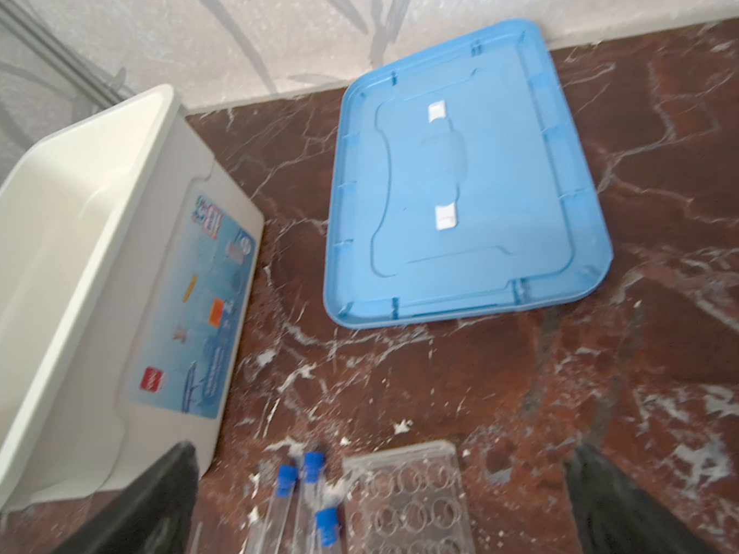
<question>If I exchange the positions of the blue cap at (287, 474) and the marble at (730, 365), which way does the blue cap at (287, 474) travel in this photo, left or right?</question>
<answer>Right</answer>
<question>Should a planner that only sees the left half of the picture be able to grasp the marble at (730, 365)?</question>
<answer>No</answer>
